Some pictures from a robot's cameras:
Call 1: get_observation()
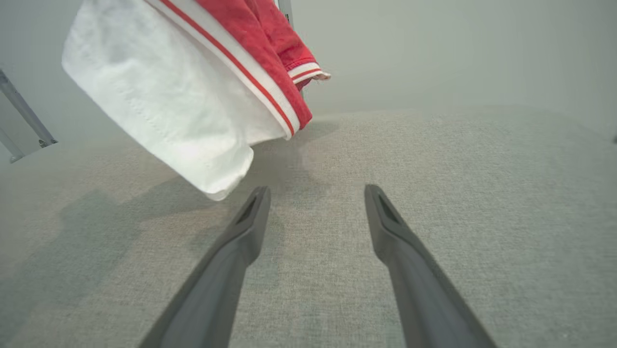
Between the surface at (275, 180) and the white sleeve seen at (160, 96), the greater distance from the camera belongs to the surface at (275, 180).
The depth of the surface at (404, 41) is fifty-nine centimetres.
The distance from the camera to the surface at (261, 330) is fifteen centimetres.
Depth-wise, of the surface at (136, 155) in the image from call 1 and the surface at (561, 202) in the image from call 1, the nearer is the surface at (561, 202) in the image from call 1.
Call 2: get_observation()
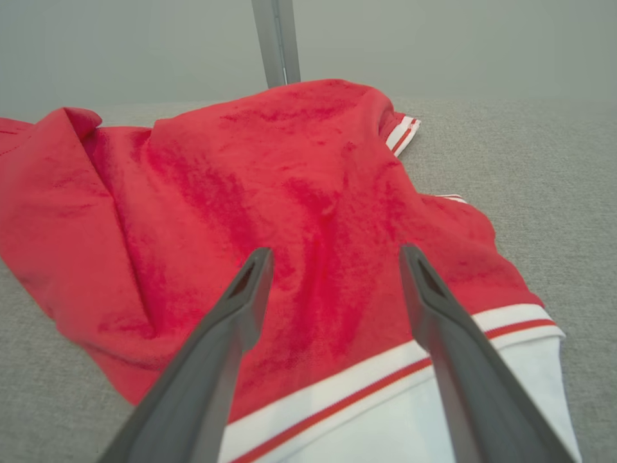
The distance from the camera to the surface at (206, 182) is twenty-one centimetres.
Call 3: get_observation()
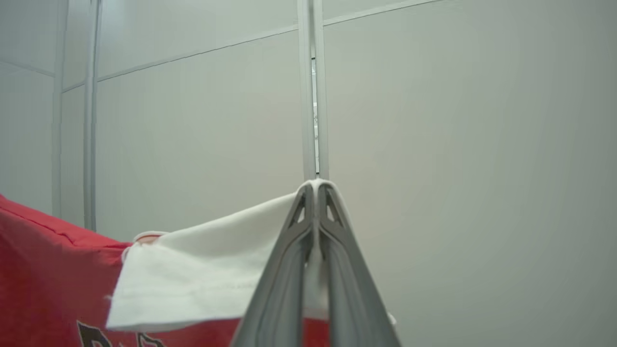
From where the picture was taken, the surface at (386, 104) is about sixty-nine centimetres away.
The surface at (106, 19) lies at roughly ninety-nine centimetres from the camera.
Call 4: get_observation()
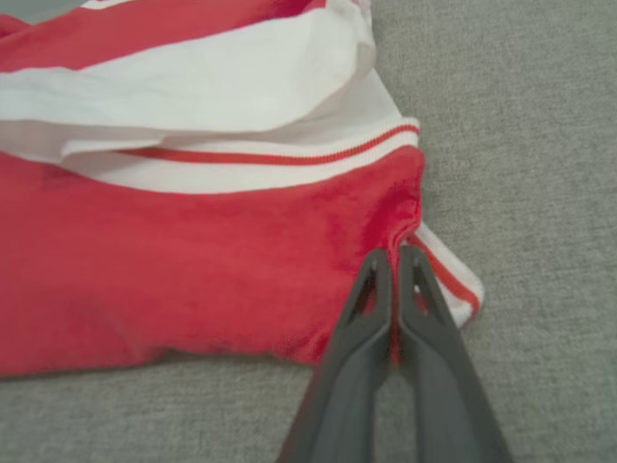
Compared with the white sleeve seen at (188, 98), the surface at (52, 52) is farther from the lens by nine centimetres.
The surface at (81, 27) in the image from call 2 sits sixty-five centimetres from the camera.
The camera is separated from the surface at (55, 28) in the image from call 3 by ninety-five centimetres.
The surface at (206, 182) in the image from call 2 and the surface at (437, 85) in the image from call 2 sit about sixty centimetres from each other.
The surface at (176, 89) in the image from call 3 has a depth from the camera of ninety centimetres.
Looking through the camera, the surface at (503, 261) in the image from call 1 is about seventeen centimetres away.
